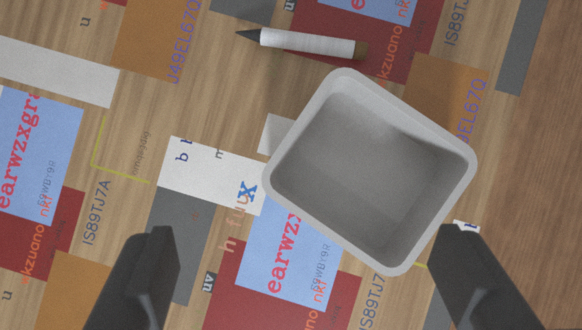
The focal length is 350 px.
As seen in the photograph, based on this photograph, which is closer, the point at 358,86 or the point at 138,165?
the point at 358,86

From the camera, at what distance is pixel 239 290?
0.24m

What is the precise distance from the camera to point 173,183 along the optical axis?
0.808ft

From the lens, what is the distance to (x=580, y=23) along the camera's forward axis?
3.197ft

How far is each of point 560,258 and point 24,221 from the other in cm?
121.6

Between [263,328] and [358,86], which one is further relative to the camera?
[263,328]

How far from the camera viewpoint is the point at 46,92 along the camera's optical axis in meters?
0.25

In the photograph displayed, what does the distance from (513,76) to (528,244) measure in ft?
3.12

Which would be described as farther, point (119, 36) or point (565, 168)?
point (565, 168)

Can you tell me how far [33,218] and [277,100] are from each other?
19.6 centimetres

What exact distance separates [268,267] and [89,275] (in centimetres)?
12.9

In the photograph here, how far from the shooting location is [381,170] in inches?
9.32

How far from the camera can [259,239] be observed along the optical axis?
24.4 cm

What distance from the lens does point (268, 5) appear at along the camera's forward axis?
243 millimetres

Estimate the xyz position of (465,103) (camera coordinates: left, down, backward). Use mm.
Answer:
(-120, -42, -237)

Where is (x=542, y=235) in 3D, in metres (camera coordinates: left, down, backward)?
(-0.710, 0.198, -0.978)

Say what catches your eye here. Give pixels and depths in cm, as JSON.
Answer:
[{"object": "marker", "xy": [307, 42], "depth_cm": 23.1}, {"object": "tray", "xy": [368, 171], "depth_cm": 23.7}]

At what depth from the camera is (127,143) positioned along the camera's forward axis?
0.25 meters
